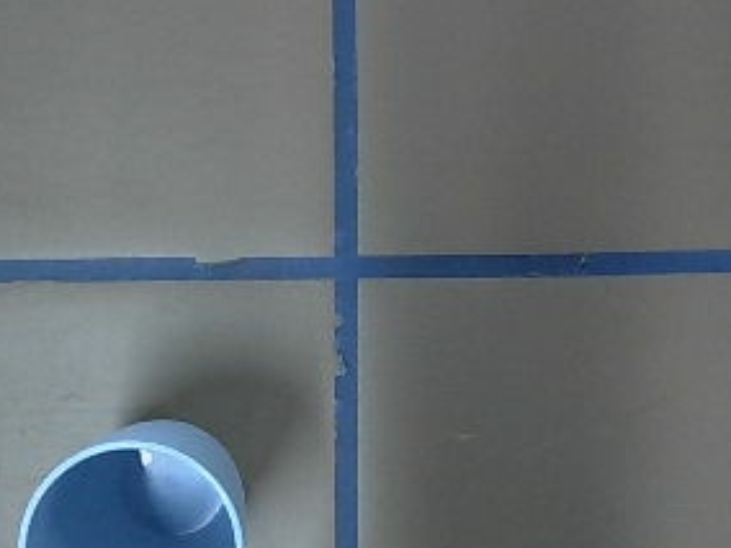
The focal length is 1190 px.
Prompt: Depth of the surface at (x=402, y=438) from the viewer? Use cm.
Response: about 51.7cm

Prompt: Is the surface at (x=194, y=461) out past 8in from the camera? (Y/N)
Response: Y

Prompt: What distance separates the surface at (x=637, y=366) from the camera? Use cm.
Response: about 51.7cm

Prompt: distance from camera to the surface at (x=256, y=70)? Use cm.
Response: about 50.4cm

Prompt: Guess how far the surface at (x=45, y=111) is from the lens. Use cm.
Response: about 50.3cm

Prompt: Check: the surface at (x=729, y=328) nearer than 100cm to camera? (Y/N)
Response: Y

